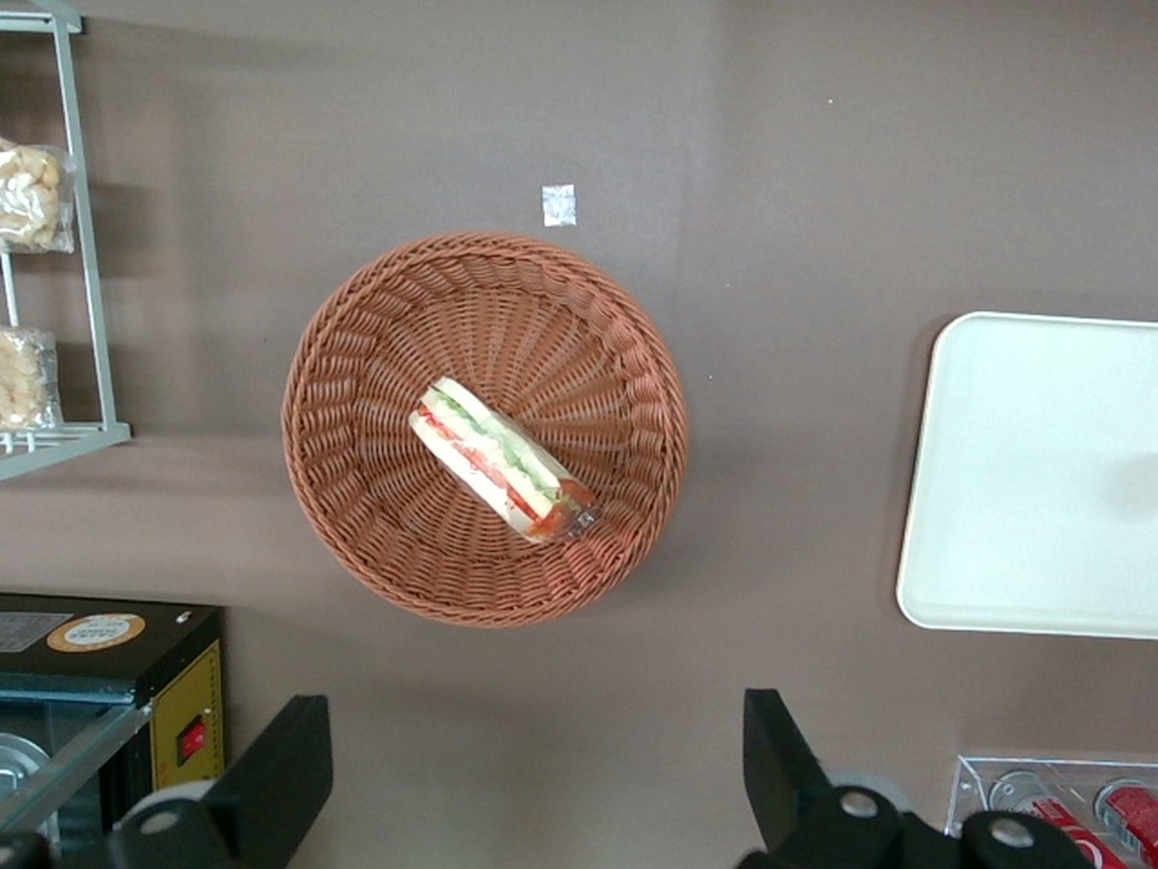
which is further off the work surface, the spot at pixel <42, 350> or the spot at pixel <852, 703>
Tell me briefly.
The spot at pixel <42, 350> is higher.
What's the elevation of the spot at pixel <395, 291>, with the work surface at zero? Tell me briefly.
Its height is 41 mm.
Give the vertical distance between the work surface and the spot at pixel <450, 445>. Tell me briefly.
Its height is 75 mm.
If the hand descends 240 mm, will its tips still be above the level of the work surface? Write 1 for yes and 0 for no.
1
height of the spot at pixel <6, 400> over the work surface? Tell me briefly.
Its height is 85 mm.
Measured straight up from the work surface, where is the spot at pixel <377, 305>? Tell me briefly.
It's 39 mm up.
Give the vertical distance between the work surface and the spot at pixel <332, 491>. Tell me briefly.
Its height is 40 mm.
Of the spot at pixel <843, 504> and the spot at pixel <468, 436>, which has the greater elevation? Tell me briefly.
The spot at pixel <468, 436> is higher.
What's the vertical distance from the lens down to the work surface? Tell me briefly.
The camera is at 562 mm.
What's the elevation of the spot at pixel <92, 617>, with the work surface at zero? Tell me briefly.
It's 41 mm up.
